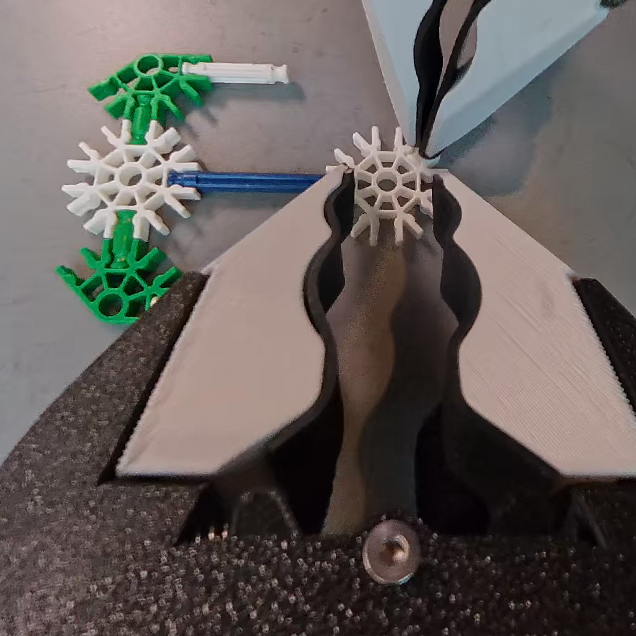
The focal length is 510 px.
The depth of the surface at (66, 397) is 8.2 centimeters.
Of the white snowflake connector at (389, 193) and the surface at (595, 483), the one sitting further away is the white snowflake connector at (389, 193).
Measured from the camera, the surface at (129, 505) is 6.9 centimeters away.
